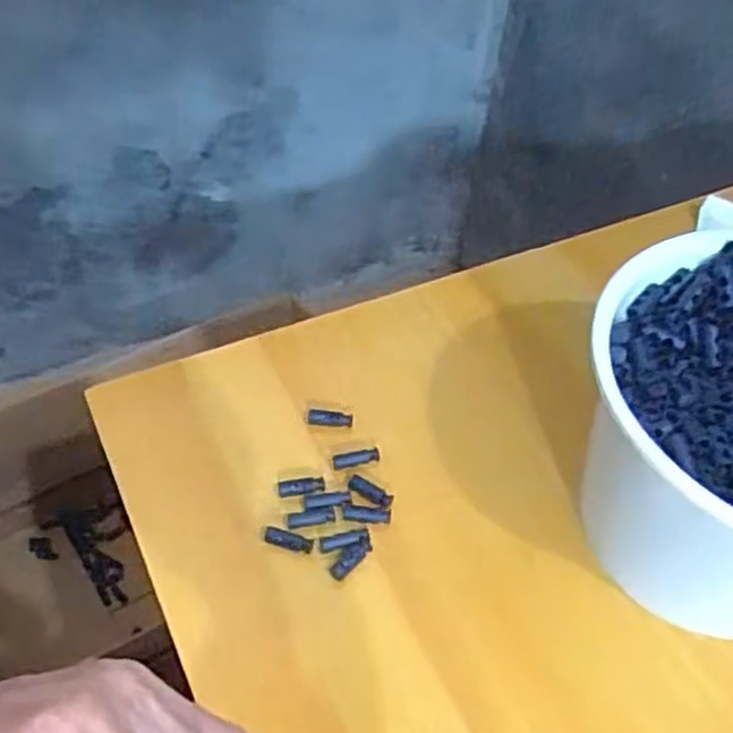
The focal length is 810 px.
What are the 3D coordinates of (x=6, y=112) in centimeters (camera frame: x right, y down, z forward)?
(-35.5, -24.9, 80.4)

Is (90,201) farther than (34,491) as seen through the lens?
Yes

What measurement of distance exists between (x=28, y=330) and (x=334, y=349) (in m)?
0.681

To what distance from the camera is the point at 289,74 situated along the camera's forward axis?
941 mm

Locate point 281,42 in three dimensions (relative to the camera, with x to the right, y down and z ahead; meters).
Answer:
(-0.094, -0.354, 0.916)

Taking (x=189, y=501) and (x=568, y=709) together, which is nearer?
(x=568, y=709)

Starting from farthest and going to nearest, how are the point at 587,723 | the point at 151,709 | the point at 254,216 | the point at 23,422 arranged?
the point at 254,216, the point at 23,422, the point at 587,723, the point at 151,709

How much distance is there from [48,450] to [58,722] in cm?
71.2

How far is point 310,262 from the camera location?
110.4 cm

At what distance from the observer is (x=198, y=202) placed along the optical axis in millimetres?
1007

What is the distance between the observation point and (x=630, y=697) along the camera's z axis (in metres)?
0.349

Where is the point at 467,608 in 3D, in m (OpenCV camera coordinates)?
(0.046, 0.111, 0.370)

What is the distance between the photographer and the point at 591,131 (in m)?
1.056

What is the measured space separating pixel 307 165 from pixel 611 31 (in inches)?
15.09

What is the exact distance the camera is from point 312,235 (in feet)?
3.571

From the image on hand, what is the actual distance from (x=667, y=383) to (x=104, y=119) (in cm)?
71.6

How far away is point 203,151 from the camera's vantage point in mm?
955

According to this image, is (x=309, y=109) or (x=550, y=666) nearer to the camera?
(x=550, y=666)

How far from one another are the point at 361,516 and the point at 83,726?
0.229 meters

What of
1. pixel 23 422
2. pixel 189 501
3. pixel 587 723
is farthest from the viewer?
pixel 23 422

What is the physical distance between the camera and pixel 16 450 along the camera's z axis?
83.4 centimetres

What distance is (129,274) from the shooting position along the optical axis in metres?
1.035

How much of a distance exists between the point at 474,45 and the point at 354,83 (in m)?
0.145
